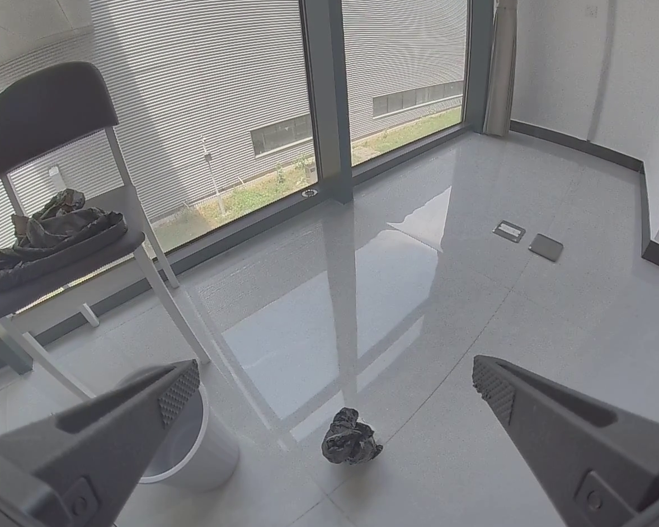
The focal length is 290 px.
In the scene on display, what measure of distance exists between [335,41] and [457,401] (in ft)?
4.00

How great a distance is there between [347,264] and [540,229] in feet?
2.86

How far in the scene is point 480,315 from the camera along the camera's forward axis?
2.704 ft

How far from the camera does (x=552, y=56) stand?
1.46 m

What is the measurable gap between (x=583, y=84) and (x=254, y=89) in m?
2.30

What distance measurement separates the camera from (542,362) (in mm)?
676

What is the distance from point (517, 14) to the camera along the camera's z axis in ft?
4.70

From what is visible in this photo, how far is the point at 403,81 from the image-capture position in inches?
55.84

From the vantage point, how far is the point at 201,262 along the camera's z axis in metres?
1.10

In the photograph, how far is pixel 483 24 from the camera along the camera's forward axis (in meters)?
1.49

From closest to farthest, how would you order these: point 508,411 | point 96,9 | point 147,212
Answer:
point 508,411 < point 96,9 < point 147,212

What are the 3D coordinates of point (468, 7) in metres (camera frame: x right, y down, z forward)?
(1.019, -1.796, 1.453)

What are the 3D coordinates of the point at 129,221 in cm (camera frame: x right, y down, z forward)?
(-41.6, -7.5, 52.5)

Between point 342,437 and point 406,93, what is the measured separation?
1697 mm

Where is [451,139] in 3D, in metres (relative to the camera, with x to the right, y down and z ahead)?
(0.914, -0.899, 1.912)

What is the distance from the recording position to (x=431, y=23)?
4.354 ft

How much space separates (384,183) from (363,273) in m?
0.68

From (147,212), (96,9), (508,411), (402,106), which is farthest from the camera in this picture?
(402,106)

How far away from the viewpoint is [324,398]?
69.7 centimetres

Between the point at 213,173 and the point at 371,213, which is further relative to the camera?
the point at 371,213

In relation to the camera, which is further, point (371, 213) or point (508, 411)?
point (371, 213)

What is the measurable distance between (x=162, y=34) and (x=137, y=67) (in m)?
0.14

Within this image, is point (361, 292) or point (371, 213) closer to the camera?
point (361, 292)
